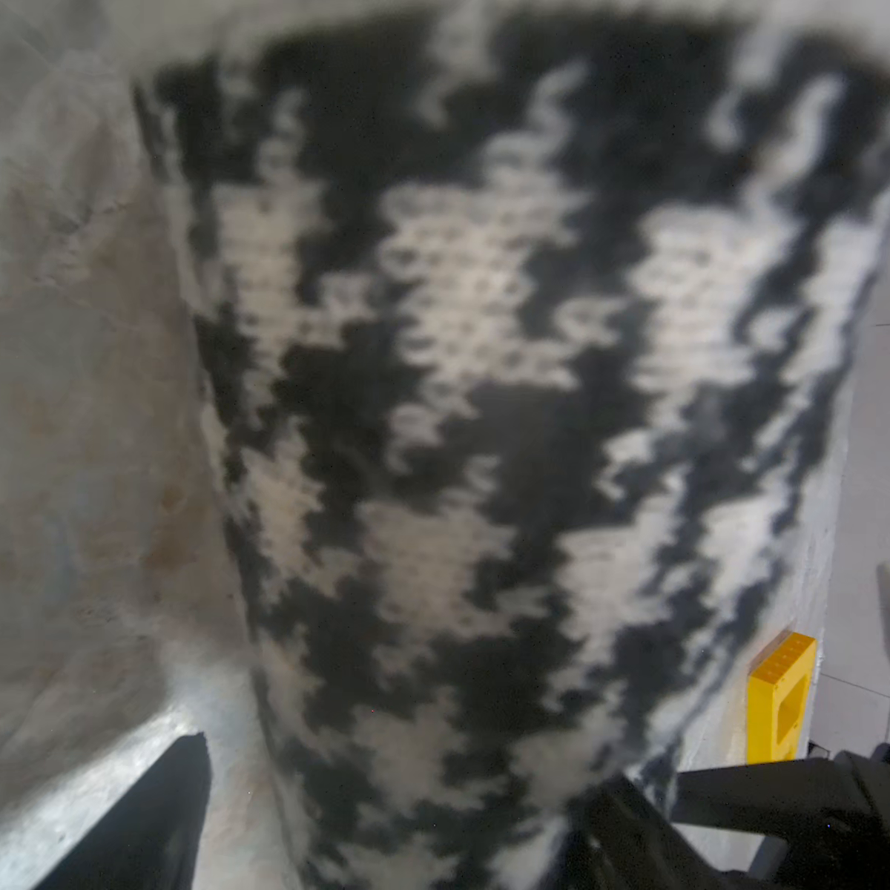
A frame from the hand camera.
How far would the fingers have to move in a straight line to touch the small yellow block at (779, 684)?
roughly 0.373 m
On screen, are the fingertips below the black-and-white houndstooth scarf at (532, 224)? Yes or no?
Yes
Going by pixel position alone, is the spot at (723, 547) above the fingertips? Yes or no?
Yes
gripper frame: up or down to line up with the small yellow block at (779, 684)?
Down
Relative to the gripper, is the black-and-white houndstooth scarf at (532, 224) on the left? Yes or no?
No
